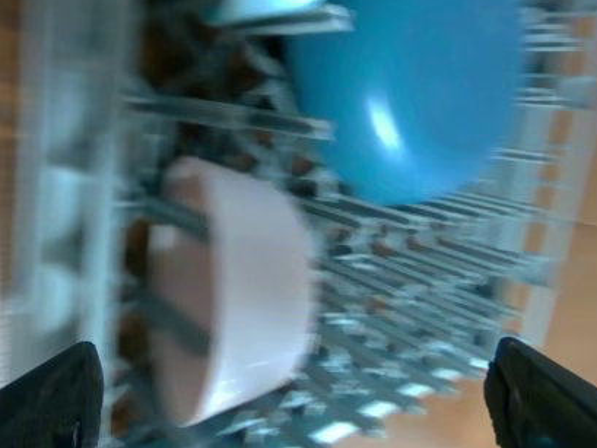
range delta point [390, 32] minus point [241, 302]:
6.7 cm
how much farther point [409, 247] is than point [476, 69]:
18.0 cm
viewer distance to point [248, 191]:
20.3 cm
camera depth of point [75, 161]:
18.6 cm
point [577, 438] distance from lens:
7.3 cm
